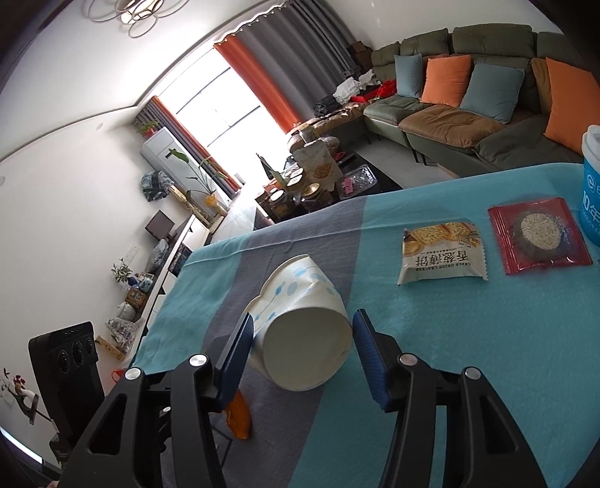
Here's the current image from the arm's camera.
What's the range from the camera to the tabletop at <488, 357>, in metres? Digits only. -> 0.08
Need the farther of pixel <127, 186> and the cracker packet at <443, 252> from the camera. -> pixel <127, 186>
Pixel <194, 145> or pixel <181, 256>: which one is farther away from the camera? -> pixel <194, 145>
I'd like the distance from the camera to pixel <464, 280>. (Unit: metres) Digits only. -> 0.12
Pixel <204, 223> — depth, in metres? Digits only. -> 2.93
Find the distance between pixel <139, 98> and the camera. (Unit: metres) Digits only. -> 2.13
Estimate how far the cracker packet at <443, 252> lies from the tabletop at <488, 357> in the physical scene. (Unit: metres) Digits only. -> 0.07
